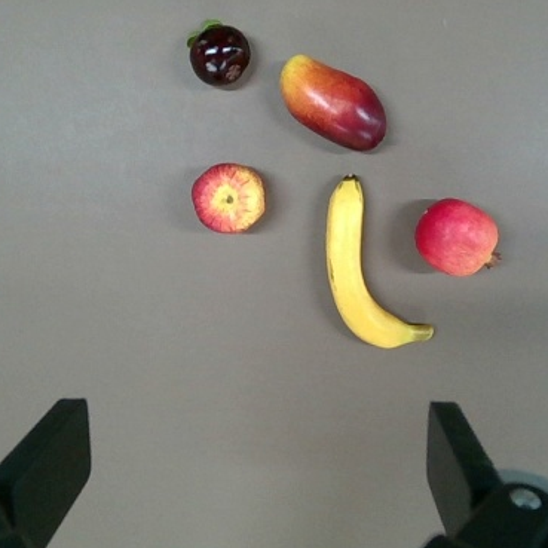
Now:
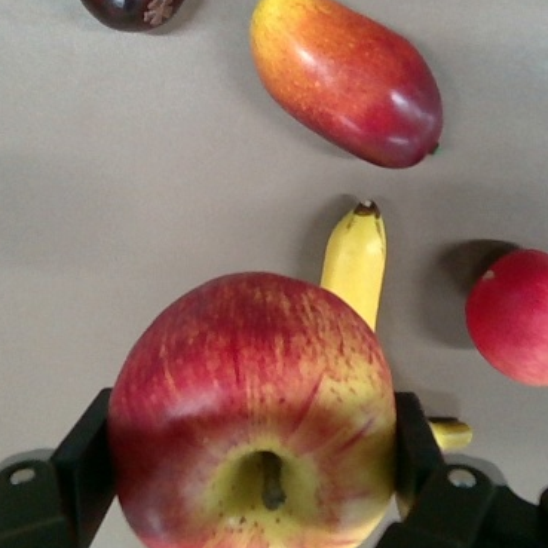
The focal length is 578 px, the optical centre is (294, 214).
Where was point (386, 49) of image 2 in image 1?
[350, 84]
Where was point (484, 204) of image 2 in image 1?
[421, 176]
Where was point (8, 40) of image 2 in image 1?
[150, 97]
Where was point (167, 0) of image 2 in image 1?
[237, 67]
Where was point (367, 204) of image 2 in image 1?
[350, 175]
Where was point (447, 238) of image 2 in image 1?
[402, 199]
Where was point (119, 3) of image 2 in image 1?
[213, 70]
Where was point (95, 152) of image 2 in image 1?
[195, 156]
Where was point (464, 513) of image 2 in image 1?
on the gripper
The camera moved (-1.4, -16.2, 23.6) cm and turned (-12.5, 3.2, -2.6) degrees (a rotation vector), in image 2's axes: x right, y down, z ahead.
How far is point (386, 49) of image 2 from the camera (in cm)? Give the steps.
In image 1: (350, 84)
Lens distortion: small
Without the rotation = (350, 84) rotated by (12.5, -3.2, 2.6) degrees = (330, -55)
Disparity in y = -55 - 49 = -104 px
Pixels from centre = -55 - 214 = -269 px
Depth = (focal length * move down - pixels from centre * move ahead) / disparity = (578 * (-16.2) - (-269) * 23.6) / (-104) = (-9363.6 - (-6348.4)) / (-104) = -3015.2 / (-104) = 29.0 cm
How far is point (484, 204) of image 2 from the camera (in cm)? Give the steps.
In image 1: (421, 176)
Lens distortion: small
Without the rotation = (421, 176) rotated by (12.5, -3.2, 2.6) degrees = (396, 52)
Disparity in y = 52 - 204 = -152 px
Pixels from centre = 52 - 214 = -162 px
Depth = (focal length * move down - pixels from centre * move ahead) / disparity = (578 * (-16.2) - (-162) * 23.6) / (-152) = (-9363.6 - (-3823.2)) / (-152) = -5540.4 / (-152) = 36.4 cm
